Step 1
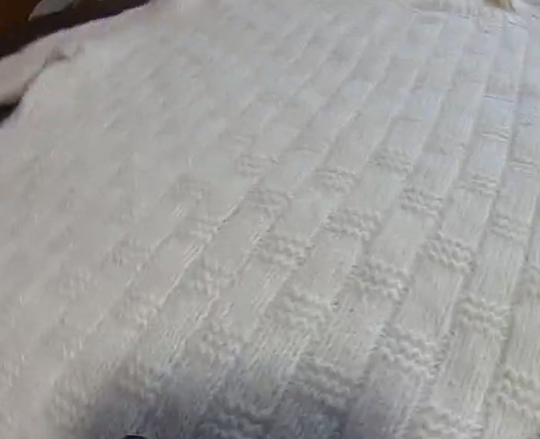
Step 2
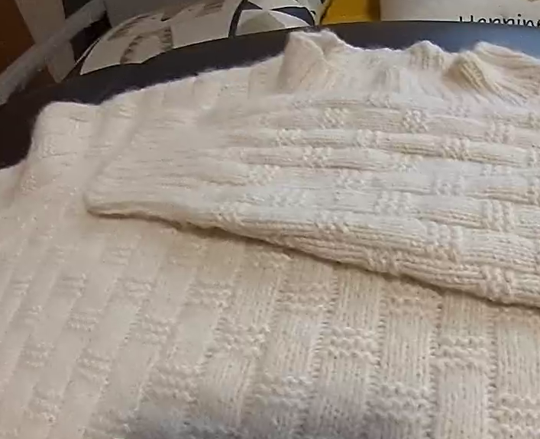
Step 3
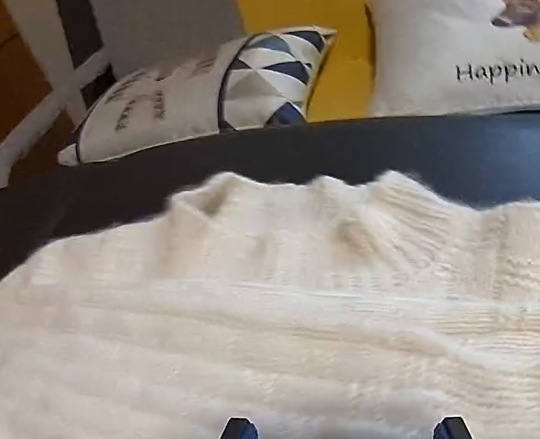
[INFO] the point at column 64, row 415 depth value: 7.4 inches
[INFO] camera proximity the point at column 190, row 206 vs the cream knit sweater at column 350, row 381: the cream knit sweater at column 350, row 381
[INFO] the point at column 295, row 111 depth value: 29.0 inches
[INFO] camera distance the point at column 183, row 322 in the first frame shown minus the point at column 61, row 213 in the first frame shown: -2.0 inches
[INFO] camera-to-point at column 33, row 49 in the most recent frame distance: 59.4 inches
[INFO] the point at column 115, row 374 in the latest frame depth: 7.8 inches
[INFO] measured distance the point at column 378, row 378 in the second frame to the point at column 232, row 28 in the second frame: 29.8 inches
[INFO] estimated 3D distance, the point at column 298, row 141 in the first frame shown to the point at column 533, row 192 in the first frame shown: 3.9 inches
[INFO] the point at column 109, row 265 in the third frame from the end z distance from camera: 6.6 inches
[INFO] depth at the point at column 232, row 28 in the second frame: 30.6 inches
